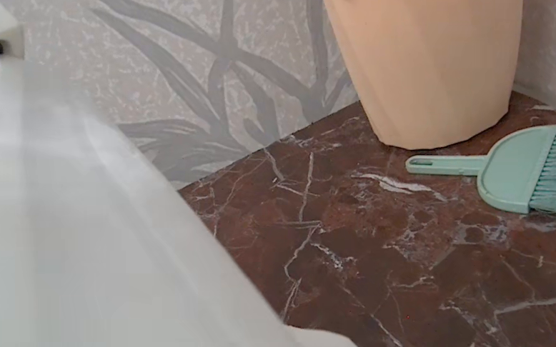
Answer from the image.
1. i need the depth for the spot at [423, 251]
~16.4in
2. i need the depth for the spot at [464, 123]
~20.4in
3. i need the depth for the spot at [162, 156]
~29.0in
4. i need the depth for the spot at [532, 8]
~22.5in
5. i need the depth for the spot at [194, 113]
~28.7in
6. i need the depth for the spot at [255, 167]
~25.9in
